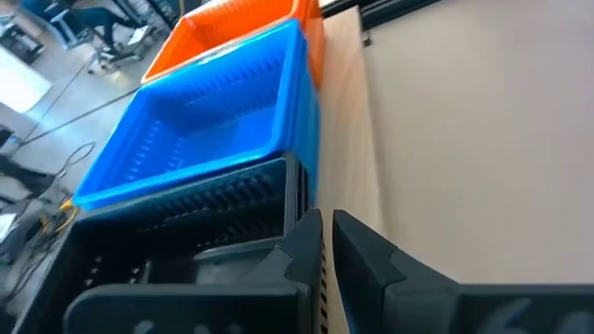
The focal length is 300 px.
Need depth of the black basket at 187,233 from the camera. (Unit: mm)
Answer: 213mm
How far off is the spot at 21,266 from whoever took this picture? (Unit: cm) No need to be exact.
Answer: 217cm
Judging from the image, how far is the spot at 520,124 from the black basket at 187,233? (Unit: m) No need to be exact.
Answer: 0.23m
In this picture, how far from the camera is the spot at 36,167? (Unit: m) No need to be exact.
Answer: 3.09m
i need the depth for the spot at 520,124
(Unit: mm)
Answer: 186mm
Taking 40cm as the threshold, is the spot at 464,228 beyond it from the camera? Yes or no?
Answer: no
